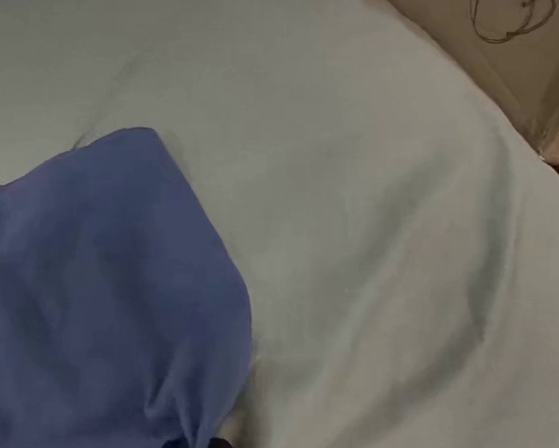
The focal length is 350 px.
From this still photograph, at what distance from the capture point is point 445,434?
11.7cm

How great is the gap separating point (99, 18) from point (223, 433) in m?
0.386

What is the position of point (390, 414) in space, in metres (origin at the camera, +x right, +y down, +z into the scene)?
(0.046, 0.068, 0.117)

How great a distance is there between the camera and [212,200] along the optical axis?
162 mm

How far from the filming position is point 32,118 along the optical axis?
0.606 feet

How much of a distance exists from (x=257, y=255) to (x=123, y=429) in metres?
0.086

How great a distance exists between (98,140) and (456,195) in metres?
0.207

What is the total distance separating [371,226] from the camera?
0.172 metres

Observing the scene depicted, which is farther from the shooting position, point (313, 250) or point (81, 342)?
point (313, 250)

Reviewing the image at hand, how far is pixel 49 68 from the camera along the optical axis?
0.744 ft

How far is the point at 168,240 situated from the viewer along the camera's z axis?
0.138 meters

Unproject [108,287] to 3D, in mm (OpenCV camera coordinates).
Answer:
(-64, 23, 119)

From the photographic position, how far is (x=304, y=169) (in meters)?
0.187

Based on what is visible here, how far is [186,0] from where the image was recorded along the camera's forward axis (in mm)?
349

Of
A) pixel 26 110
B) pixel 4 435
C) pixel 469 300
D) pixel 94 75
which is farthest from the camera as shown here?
pixel 94 75

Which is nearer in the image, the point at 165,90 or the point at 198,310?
the point at 198,310

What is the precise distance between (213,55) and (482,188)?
214mm

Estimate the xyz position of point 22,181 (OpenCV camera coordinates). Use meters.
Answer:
(-0.122, -0.027, 0.141)

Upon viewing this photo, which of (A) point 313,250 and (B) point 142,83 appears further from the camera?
(B) point 142,83

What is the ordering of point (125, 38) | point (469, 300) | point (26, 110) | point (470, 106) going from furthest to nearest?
point (470, 106) → point (125, 38) → point (26, 110) → point (469, 300)

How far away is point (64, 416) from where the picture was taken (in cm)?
8.7

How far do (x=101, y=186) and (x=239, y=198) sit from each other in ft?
0.210

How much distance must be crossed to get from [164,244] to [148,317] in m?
0.033
